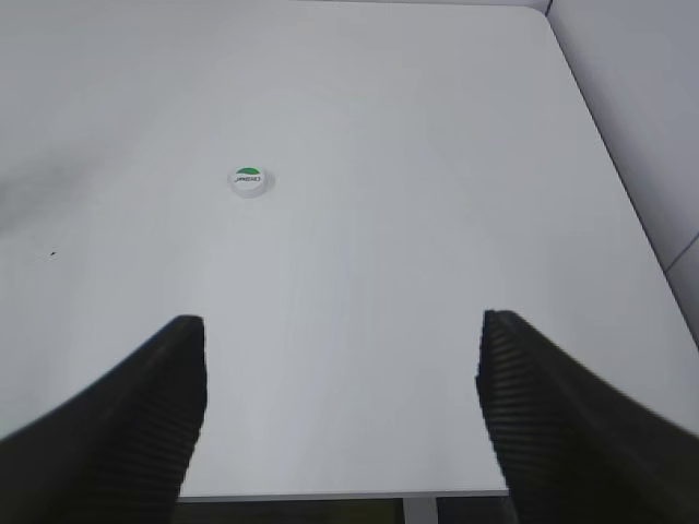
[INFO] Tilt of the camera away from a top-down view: 35 deg
